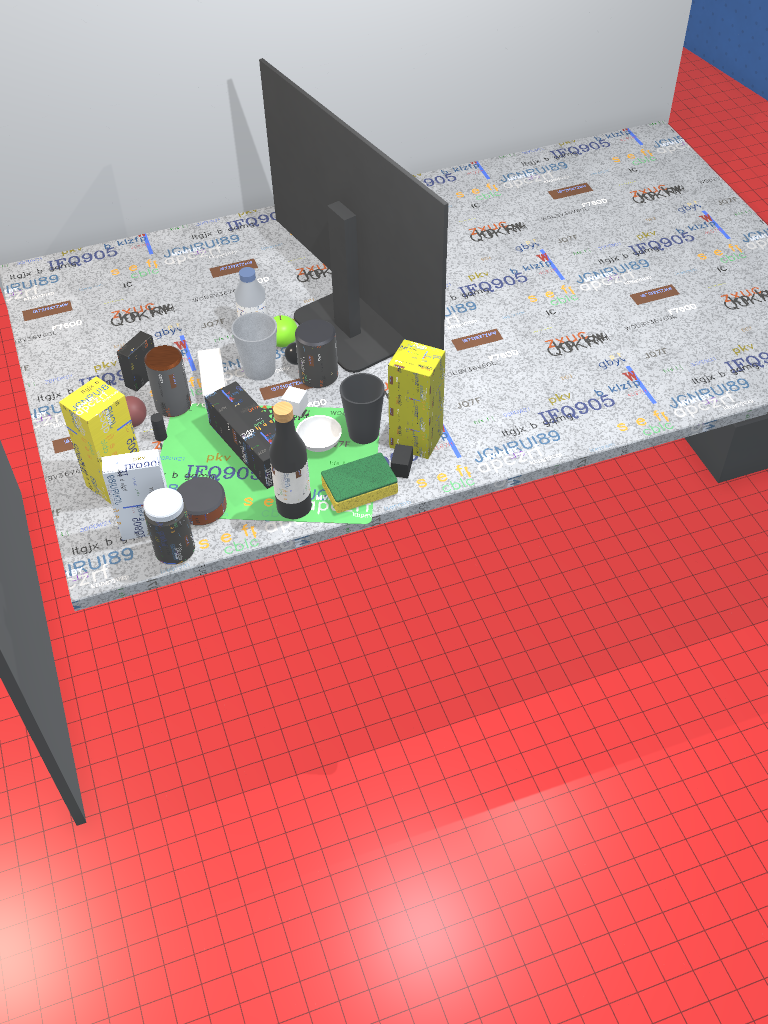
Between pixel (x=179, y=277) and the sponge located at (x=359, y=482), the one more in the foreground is the sponge located at (x=359, y=482).
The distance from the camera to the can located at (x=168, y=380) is one hundred ninety-eight centimetres.
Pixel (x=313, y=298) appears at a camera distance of two hundred twenty-seven centimetres.
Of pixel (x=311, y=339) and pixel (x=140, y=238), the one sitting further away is pixel (x=140, y=238).
